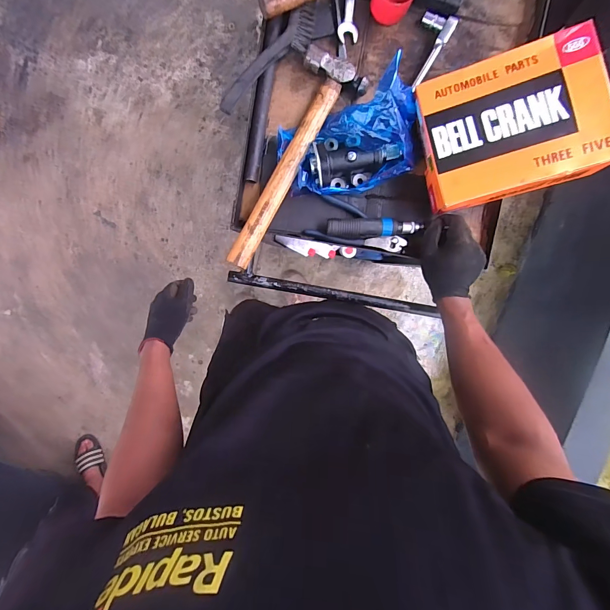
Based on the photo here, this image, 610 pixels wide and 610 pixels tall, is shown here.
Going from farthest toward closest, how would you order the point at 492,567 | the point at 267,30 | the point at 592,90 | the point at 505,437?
the point at 267,30 → the point at 592,90 → the point at 505,437 → the point at 492,567

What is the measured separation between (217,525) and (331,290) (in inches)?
17.69

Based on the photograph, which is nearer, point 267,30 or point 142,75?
point 267,30

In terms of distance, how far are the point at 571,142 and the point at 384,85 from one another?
0.267 m

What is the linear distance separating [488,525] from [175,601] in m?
0.179

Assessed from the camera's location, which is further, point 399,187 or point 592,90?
point 399,187

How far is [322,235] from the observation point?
598mm

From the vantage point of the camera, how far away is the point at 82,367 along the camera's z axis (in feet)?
4.810

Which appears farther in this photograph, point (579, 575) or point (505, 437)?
point (505, 437)

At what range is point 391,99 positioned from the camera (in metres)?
0.478

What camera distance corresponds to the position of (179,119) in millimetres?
1324

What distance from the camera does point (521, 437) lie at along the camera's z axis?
392mm

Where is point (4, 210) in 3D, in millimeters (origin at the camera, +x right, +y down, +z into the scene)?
(-1276, -406, 1373)

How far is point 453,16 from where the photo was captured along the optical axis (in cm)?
54.5

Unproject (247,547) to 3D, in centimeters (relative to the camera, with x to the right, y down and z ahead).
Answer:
(-3.4, 14.1, 20.4)

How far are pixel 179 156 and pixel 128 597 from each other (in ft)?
4.776

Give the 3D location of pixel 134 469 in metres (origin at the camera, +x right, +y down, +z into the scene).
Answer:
(-0.200, 0.190, 0.398)

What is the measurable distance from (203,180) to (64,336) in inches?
35.89

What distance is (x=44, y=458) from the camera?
4.965ft

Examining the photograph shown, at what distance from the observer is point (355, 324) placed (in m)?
0.524

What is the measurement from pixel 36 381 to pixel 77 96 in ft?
4.062

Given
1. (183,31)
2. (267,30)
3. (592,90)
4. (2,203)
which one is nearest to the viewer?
(592,90)

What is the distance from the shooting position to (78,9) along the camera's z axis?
48.71 inches
